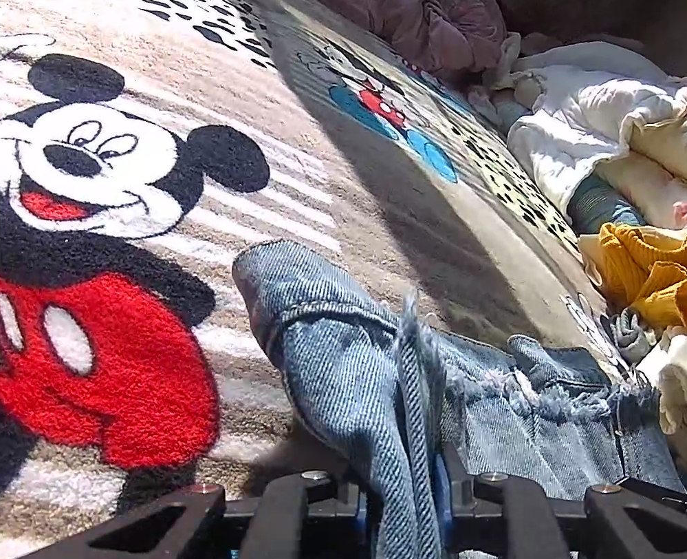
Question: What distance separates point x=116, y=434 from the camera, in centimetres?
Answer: 13.6 cm

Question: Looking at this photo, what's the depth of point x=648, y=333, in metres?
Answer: 0.524 m

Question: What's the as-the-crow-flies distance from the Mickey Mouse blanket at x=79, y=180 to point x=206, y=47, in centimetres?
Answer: 26.7 cm

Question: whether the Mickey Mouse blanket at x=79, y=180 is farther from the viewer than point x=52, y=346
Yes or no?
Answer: yes

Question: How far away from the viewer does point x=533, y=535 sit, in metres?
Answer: 0.071 m

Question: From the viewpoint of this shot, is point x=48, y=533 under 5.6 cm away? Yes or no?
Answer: no

